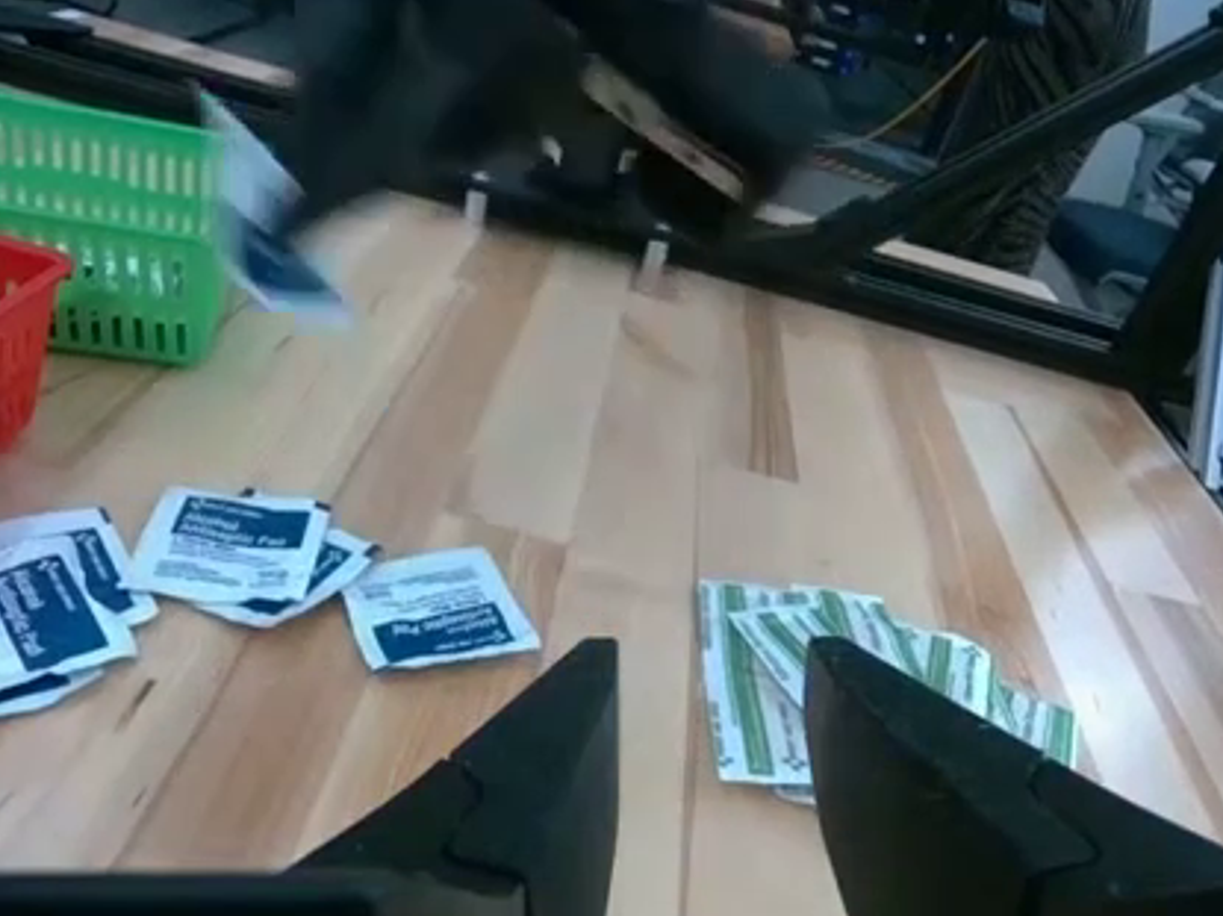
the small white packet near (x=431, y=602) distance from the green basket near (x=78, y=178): 0.255 metres.
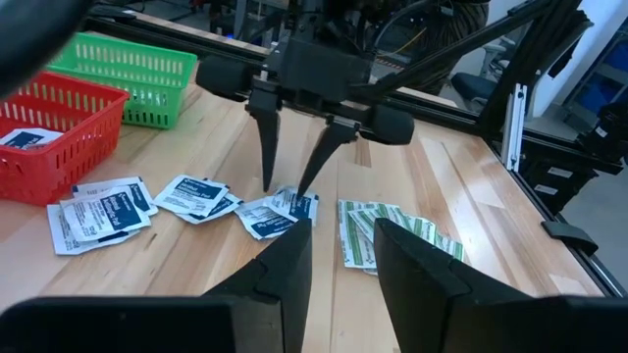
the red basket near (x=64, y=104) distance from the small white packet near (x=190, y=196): 0.148 metres.
